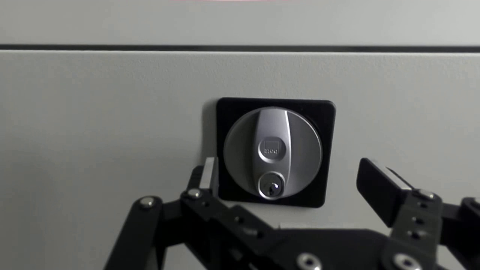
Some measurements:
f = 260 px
> Is the round knob's width bigger than 10 cm? Return a boolean.
false
